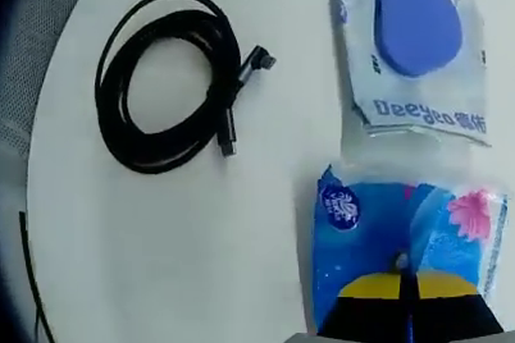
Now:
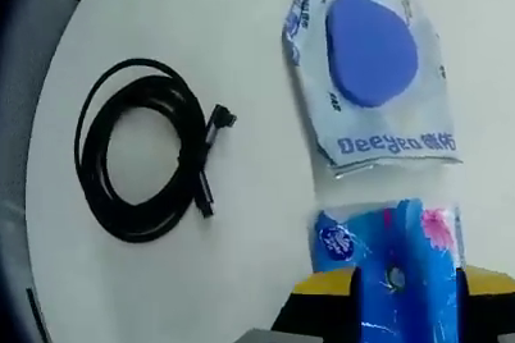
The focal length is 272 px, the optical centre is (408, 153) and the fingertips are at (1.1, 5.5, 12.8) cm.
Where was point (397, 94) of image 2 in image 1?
[437, 68]
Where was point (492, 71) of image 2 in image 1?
out of view
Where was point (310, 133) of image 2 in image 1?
[347, 90]
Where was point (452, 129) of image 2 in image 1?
[485, 113]
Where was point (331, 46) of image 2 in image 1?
[378, 12]
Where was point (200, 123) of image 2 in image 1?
[235, 62]
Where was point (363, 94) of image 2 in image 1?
[404, 62]
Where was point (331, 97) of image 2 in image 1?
[372, 59]
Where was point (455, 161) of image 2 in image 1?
[484, 144]
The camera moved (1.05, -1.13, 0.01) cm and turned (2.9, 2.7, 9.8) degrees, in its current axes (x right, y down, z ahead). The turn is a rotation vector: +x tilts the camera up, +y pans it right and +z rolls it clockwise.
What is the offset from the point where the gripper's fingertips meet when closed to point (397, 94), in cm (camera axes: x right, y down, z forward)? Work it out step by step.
Same point in image 1: (437, 68)
Lens distortion: too large to triangulate
Depth: about 20.3 cm
Right of the camera = (x - centre x) * depth / focal length = (397 - 408) * 20.3 / 272 = -0.8 cm
Down from the camera = (y - centre y) * depth / focal length = (94 - 153) * 20.3 / 272 = -4.4 cm
From the fingertips = (right, down, depth) - fingertips = (-0.8, -4.4, 20.3) - (1.1, 5.5, 12.8) = (-1.9, -9.9, 7.5) cm
Between the fingers? no
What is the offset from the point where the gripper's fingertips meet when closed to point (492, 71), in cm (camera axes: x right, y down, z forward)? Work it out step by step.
Same point in image 1: out of view, so can't triangulate
Depth: about 29.4 cm
Right of the camera: about 9.7 cm
Down from the camera: about -9.6 cm
From the fingertips = (right, down, depth) - fingertips = (9.7, -9.6, 29.4) - (1.1, 5.5, 12.8) = (8.6, -15.1, 16.6) cm
Between the fingers? no
